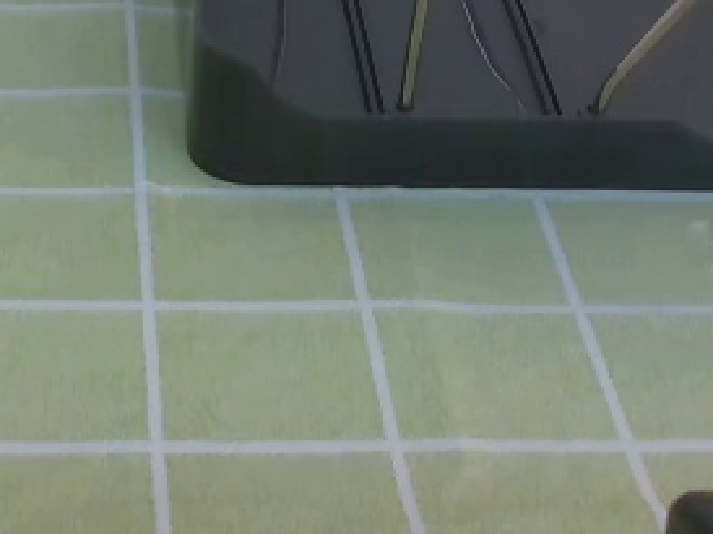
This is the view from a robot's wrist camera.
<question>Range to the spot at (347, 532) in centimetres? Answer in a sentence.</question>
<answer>The depth is 32.1 cm.</answer>
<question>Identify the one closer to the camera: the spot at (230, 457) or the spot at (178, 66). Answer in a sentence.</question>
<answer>The spot at (230, 457) is closest.</answer>
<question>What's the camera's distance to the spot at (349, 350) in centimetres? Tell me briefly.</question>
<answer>About 36.0 cm.</answer>
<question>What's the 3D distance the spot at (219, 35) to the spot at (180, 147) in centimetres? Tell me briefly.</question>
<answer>Looks like 6.1 cm.</answer>
